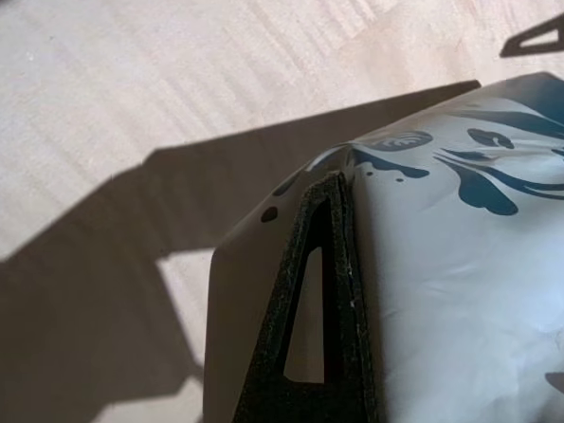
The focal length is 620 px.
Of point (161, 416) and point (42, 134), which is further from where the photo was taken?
point (161, 416)

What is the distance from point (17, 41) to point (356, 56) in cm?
13.7

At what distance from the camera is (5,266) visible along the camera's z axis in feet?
0.69

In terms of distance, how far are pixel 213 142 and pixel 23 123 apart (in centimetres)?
6.9

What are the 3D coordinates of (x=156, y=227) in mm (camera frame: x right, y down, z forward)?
(-47, 6, 234)

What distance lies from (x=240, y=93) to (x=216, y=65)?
14mm

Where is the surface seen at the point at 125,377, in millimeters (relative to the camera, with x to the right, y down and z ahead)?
(-59, 62, 233)

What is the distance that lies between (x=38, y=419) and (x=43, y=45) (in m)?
0.13

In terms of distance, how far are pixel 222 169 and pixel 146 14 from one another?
64 mm

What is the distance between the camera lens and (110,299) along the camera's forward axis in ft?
0.75

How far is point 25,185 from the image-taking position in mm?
211

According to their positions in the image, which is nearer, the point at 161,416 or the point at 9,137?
the point at 9,137

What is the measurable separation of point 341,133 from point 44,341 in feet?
0.48

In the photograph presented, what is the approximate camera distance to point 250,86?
0.25 m

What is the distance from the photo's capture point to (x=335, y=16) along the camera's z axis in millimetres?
263

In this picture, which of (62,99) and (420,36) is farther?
(420,36)

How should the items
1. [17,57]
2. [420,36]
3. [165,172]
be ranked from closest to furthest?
1. [17,57]
2. [165,172]
3. [420,36]

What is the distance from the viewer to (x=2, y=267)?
20.9 centimetres

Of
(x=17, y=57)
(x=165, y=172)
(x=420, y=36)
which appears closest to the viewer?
(x=17, y=57)

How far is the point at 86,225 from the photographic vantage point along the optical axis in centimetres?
22.2

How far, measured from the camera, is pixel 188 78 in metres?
0.23

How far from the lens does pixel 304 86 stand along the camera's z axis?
259mm

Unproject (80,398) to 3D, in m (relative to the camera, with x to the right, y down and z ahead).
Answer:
(-0.074, 0.068, 0.225)
